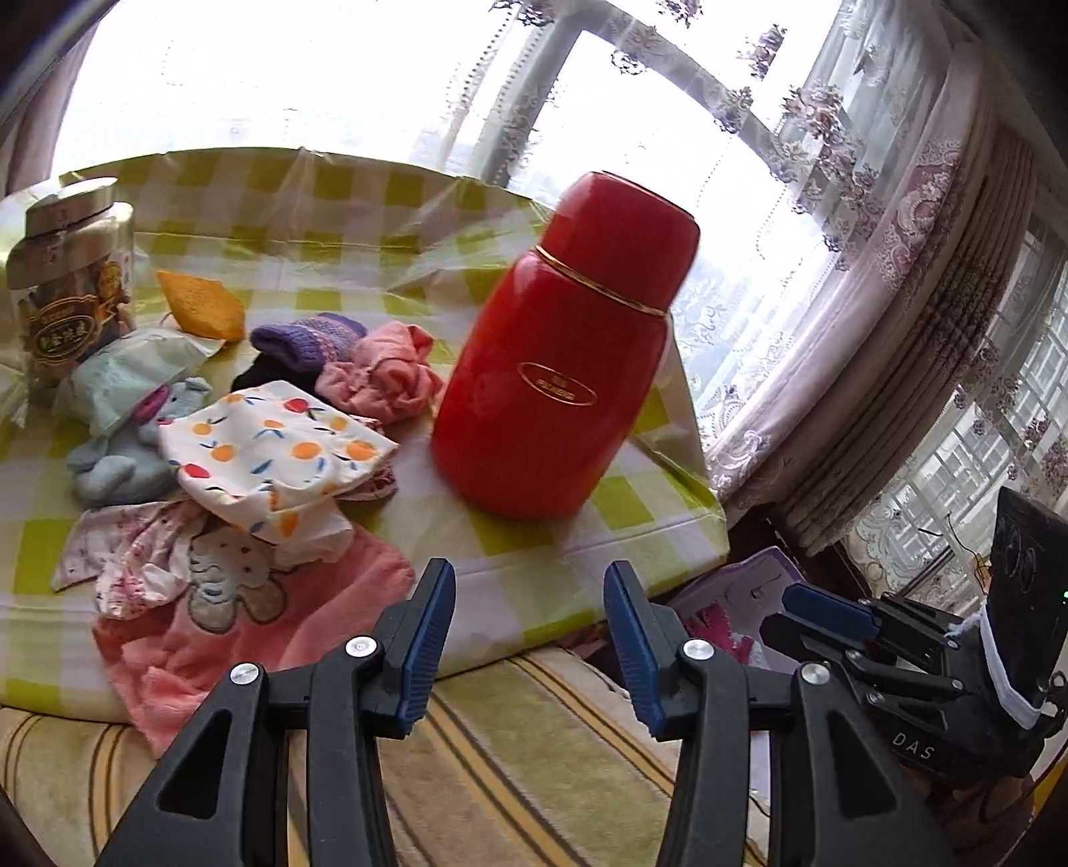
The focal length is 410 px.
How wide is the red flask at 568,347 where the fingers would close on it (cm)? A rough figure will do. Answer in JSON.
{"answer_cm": 12}
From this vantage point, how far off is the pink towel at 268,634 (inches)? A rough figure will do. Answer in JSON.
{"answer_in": 6}
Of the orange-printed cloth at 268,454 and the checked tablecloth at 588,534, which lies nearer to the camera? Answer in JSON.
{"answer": "orange-printed cloth"}
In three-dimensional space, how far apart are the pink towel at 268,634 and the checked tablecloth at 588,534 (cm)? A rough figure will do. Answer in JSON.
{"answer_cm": 23}
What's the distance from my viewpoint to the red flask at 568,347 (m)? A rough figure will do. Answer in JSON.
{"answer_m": 0.22}
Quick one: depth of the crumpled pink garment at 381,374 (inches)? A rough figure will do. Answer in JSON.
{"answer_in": 11}
